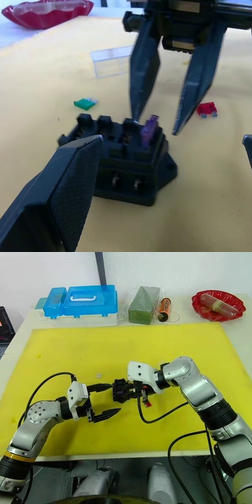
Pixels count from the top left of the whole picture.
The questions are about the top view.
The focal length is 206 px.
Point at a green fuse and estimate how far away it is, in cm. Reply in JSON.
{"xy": [84, 103], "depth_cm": 22.6}
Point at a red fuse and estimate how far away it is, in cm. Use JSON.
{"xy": [207, 109], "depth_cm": 20.2}
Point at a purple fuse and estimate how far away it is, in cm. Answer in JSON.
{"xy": [151, 129], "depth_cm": 13.3}
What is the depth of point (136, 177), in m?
0.131
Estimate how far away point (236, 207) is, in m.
0.125
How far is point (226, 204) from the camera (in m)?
0.127
